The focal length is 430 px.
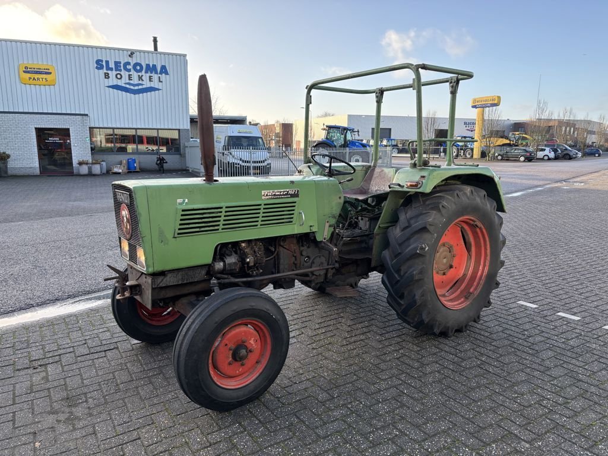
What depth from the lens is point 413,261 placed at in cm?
327

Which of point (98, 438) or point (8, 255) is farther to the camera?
point (8, 255)

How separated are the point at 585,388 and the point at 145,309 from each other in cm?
326

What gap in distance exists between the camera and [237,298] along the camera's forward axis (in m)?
2.61

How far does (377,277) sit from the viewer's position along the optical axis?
5.37m

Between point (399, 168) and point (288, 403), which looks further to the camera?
point (399, 168)

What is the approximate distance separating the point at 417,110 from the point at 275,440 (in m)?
2.56

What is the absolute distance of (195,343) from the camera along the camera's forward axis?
2.46 m

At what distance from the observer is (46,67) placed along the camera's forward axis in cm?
1838

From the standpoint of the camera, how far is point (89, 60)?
1895 centimetres

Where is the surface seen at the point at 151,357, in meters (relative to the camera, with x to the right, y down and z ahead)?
(-1.19, 1.01, 3.32)

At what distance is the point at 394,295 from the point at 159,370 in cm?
185

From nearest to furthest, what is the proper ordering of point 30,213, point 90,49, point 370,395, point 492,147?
point 370,395 → point 30,213 → point 90,49 → point 492,147

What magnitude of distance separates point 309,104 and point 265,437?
10.1 feet

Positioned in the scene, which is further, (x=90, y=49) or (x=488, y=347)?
(x=90, y=49)

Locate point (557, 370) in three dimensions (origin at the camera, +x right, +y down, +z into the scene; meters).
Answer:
(1.86, 1.05, 3.14)

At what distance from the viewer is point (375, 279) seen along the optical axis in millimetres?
5258

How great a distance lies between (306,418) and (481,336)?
191 cm

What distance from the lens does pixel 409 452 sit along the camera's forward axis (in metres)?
2.31

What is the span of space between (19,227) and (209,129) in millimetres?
7543

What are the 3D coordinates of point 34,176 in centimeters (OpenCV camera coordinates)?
(-1152, -219, 1827)

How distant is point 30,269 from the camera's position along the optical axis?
5543mm

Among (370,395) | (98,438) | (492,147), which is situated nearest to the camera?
(98,438)
